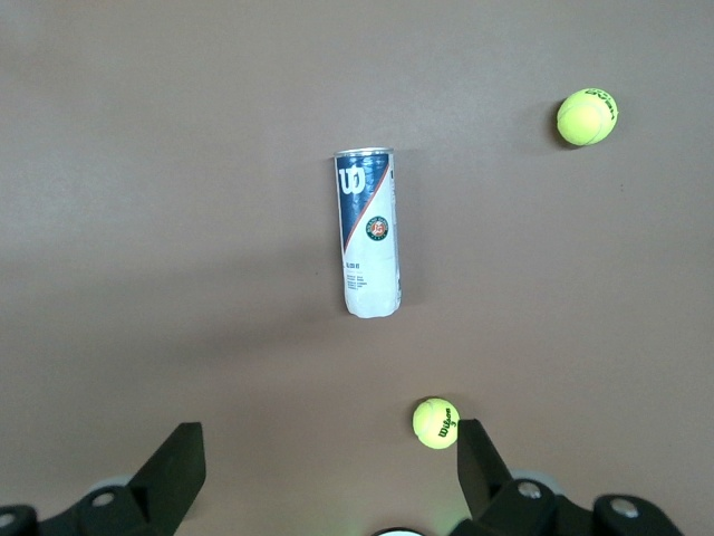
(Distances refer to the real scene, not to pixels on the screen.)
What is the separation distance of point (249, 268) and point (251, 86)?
9.45 inches

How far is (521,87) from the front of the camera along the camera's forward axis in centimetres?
54.5

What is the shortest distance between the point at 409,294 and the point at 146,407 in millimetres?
435

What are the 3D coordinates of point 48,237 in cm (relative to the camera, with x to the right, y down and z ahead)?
(-43.6, -4.5, 59.9)

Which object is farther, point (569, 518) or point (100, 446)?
point (100, 446)

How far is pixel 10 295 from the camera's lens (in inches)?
24.32

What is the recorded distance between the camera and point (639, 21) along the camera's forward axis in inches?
20.71

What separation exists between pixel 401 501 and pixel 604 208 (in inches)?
21.00

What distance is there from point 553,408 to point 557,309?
15.4 cm

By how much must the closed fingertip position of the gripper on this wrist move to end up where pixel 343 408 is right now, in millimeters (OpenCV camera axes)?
(-14, 148, 485)

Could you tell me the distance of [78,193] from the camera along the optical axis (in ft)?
1.921

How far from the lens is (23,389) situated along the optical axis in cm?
65.1

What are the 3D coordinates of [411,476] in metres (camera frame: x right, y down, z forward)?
(0.081, 0.323, 0.672)

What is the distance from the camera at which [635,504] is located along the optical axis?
94mm

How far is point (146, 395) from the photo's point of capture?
2.131 feet

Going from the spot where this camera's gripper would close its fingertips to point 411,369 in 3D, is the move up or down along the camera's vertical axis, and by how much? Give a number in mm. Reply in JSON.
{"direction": "down", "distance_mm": 86}

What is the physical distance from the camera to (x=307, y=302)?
2.015ft

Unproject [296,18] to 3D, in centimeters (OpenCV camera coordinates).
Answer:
(-7.9, -31.3, 53.4)

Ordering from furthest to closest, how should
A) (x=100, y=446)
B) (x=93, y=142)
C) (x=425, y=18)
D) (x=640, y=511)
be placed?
(x=100, y=446) → (x=93, y=142) → (x=425, y=18) → (x=640, y=511)

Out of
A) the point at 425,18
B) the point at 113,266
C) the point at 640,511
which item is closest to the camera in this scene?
the point at 640,511

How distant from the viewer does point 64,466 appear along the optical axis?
679mm

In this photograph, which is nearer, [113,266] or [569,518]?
[569,518]

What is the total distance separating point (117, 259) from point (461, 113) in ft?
1.674

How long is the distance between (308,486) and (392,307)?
1.120 ft

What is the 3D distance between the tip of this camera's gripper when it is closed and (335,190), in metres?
0.448

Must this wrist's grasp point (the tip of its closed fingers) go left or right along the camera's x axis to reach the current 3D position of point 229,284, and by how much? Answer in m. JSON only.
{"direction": "left", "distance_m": 0.173}

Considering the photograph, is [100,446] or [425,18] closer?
[425,18]
